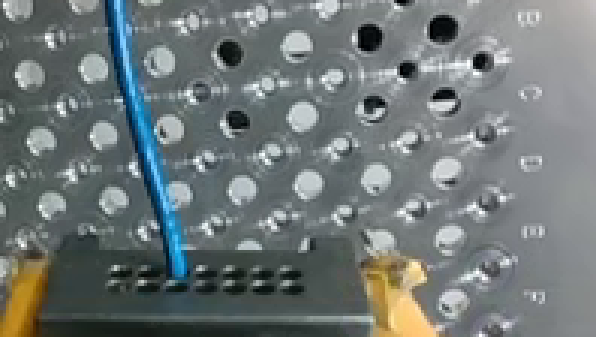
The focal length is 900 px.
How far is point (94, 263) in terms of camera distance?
0.126 metres

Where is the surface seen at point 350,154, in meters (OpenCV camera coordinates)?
(0.015, -0.004, 0.271)

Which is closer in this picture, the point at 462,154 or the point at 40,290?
the point at 40,290

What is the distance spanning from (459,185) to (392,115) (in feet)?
0.093

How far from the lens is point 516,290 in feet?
0.912

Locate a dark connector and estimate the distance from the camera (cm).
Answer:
(200, 308), 11.6 cm

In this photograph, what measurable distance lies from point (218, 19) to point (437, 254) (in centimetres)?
9.6

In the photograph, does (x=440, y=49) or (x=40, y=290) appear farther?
(x=440, y=49)

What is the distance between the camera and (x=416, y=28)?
0.862 feet

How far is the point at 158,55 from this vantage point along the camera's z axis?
26.8cm

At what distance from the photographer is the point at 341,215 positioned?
10.90 inches

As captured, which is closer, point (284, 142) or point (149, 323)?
point (149, 323)

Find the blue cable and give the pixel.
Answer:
(124, 58)

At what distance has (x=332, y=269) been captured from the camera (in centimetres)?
12.7

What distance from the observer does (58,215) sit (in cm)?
28.0

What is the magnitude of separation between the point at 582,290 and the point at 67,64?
0.168 m

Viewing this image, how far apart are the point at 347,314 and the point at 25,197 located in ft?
0.613

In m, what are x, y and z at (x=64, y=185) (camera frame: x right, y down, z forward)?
(-0.073, 0.005, 0.277)

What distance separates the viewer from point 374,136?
270mm
